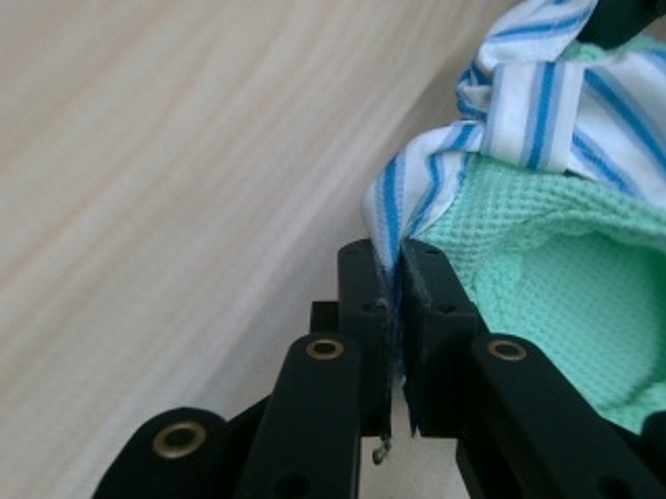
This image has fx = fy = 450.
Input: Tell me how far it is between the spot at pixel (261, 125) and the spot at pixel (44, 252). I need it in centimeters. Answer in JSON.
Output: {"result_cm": 8.3}
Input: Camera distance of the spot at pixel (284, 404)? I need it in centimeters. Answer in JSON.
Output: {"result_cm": 6.1}
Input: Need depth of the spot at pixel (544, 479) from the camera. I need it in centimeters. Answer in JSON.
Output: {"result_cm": 4.8}
